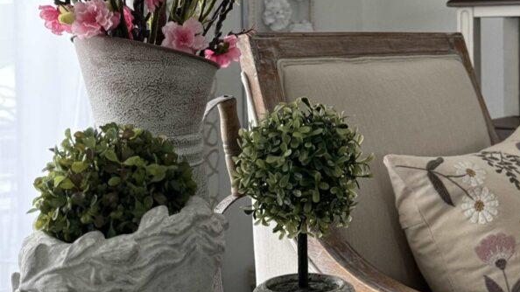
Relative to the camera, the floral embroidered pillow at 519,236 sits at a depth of 214 centimetres.
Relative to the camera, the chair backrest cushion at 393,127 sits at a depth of 231 centimetres.
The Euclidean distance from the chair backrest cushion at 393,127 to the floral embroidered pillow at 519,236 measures 31 centimetres.
